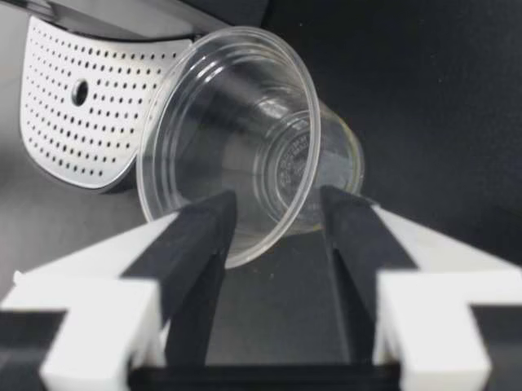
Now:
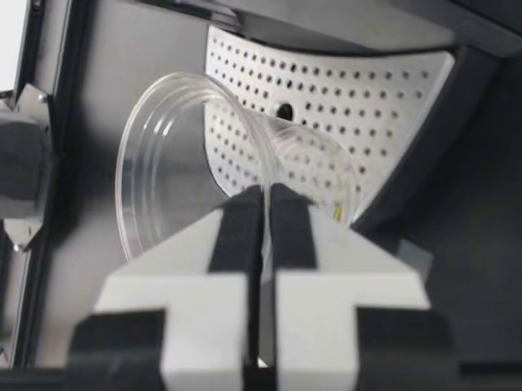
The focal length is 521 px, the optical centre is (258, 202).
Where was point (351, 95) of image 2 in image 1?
[128, 72]
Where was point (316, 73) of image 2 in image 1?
[106, 56]
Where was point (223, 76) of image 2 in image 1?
[39, 58]
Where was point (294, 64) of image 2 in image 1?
[91, 48]
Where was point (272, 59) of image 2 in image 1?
[76, 45]
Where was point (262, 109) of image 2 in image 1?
[65, 87]
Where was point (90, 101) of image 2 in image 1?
out of view
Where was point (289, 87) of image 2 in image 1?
[86, 67]
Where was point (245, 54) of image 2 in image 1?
[56, 40]
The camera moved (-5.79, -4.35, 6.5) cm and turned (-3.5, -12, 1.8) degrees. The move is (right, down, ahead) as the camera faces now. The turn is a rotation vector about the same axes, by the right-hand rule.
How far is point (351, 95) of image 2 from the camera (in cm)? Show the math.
Match in image 1: (128, 72)
Lens distortion: small
Corrected for the turn = (128, 72) rotated by (3.5, 12, -1.8) degrees = (234, 44)
Shift in x = 234 − 351 = -117 px
Pixels from centre = 234 − 258 = -24 px
Depth = (focal length × move right − pixels from centre × move ahead) ÷ shift = (521 × (-5.79) − (-24) × 6.5) ÷ (-117) = (-3016.59 − (-156)) ÷ (-117) = -2860.59 ÷ (-117) = 24.4 cm
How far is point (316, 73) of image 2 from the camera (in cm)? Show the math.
Match in image 1: (106, 56)
Lens distortion: small
Corrected for the turn = (106, 56) rotated by (3.5, 12, -1.8) degrees = (213, 30)
Shift in x = 213 − 316 = -103 px
Pixels from centre = 213 − 258 = -45 px
Depth = (focal length × move right − pixels from centre × move ahead) ÷ shift = (521 × (-5.79) − (-45) × 6.5) ÷ (-103) = (-3016.59 − (-292.5)) ÷ (-103) = -2724.09 ÷ (-103) = 26.4 cm
